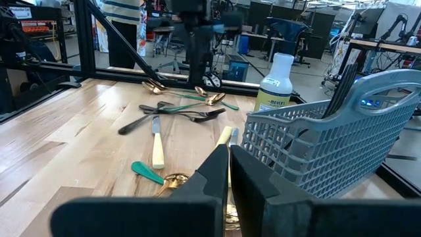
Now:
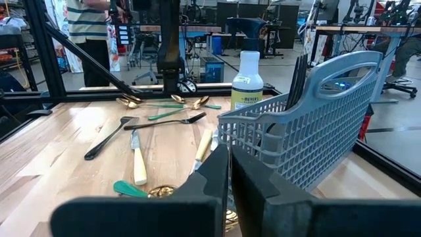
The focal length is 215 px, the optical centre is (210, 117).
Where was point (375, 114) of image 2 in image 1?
[399, 140]
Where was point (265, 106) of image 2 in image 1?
[293, 111]
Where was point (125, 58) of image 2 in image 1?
[152, 45]
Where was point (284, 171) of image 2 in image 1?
[307, 180]
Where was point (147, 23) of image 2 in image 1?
[178, 13]
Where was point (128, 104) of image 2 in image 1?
[153, 89]
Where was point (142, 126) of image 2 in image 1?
[164, 113]
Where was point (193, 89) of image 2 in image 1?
[217, 84]
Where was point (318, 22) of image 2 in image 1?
[353, 34]
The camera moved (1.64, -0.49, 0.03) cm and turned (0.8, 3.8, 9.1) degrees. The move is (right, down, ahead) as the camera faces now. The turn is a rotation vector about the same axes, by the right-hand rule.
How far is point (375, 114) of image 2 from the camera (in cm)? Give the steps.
In image 1: (399, 140)
Lens distortion: small
Corrected for the turn = (399, 140) rotated by (-0.8, -3.8, -9.1) degrees = (377, 114)
Shift in x = 377 - 375 = 2 px, too small to triangulate
Depth ≈ 259.2 cm
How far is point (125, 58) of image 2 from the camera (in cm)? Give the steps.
In image 1: (152, 45)
Lens distortion: small
Corrected for the turn = (152, 45) rotated by (-0.8, -3.8, -9.1) degrees = (126, 58)
Shift in x = 126 - 125 = 1 px, too small to triangulate
Depth ≈ 403.7 cm
